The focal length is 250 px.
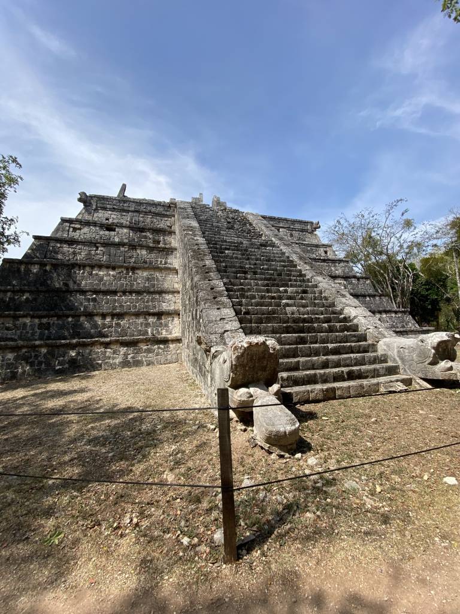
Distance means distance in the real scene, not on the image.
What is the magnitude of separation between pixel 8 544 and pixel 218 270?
681 cm

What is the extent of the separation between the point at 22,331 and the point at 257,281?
24.6ft

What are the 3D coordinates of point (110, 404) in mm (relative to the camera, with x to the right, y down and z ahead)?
(-2302, 1875, 4781)

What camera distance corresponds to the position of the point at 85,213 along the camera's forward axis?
465 inches

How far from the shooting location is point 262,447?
3.02 m

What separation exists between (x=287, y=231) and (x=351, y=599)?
16.5 meters

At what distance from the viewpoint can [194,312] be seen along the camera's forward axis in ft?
21.8

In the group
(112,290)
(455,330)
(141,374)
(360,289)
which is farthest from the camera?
(455,330)

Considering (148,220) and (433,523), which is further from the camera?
(148,220)

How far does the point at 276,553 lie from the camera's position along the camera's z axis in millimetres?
1830

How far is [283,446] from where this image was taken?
115 inches

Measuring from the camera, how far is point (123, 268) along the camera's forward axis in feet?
32.1

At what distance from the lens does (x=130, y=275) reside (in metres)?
9.77

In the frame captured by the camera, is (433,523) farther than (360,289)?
No

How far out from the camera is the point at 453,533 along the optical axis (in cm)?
193

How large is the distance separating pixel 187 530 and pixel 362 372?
4.18 meters

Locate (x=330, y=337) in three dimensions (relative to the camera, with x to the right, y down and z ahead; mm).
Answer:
(2361, 712, 5840)

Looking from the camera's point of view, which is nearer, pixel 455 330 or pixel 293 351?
pixel 293 351

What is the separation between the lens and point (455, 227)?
18.3 metres

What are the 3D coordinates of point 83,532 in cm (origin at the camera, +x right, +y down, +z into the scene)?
(-123, 190, 209)

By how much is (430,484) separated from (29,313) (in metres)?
10.1

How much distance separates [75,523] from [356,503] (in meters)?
2.49

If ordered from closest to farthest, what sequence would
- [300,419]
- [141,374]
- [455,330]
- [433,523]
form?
1. [433,523]
2. [300,419]
3. [141,374]
4. [455,330]
